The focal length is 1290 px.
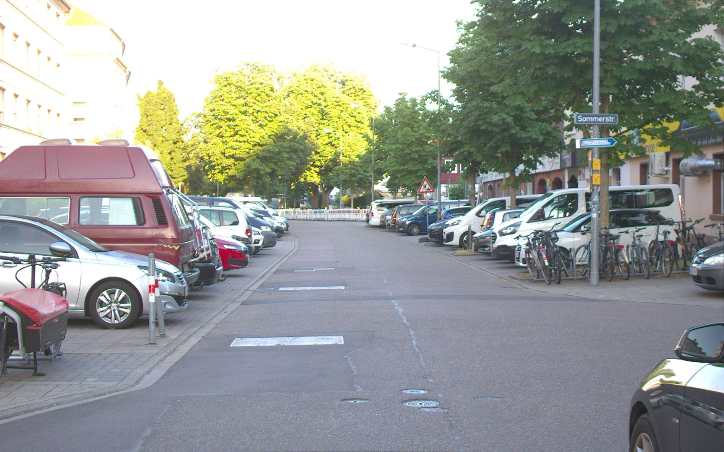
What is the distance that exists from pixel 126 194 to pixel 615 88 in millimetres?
12151

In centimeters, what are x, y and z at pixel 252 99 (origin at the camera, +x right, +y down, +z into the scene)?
(-617, -694, 7414)

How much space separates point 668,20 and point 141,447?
21.5 metres

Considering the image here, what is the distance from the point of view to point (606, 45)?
80.0ft

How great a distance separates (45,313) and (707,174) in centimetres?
2912

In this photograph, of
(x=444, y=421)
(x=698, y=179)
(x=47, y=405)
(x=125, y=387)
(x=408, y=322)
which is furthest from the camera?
(x=698, y=179)

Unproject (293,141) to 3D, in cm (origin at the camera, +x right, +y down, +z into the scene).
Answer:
(-382, -459, 7409)

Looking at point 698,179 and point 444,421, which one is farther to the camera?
point 698,179

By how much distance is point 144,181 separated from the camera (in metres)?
19.1

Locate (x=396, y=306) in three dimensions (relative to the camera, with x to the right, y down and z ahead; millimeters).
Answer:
(563, 1303, 19855)

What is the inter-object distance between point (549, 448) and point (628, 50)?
19846mm

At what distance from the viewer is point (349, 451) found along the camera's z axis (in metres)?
8.03

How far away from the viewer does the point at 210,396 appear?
413 inches

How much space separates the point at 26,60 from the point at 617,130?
145ft

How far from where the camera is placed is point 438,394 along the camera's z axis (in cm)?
1053

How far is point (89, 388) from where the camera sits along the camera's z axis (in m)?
11.1

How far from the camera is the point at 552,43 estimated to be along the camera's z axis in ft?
86.0

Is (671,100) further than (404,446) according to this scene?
Yes

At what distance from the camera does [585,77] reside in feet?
91.0

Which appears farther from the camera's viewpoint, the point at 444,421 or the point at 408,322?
the point at 408,322

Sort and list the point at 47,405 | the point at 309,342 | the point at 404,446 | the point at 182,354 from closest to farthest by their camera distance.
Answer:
the point at 404,446, the point at 47,405, the point at 182,354, the point at 309,342

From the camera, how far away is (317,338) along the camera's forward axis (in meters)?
15.2

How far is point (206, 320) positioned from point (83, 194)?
2984 millimetres
